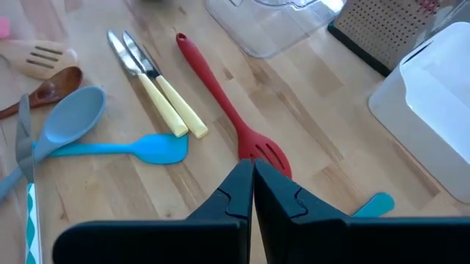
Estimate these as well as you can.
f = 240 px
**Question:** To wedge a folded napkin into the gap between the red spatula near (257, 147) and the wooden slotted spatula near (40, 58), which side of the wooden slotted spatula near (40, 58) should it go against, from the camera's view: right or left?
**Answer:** right

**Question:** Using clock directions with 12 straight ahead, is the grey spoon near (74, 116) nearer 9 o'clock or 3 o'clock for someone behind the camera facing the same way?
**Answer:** 9 o'clock

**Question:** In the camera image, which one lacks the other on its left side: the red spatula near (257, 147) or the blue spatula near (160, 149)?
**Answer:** the blue spatula

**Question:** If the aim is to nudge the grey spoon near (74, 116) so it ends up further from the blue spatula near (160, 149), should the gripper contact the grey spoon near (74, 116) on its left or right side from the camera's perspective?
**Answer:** right

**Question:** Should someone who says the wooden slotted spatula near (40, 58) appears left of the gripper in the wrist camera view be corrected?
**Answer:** no

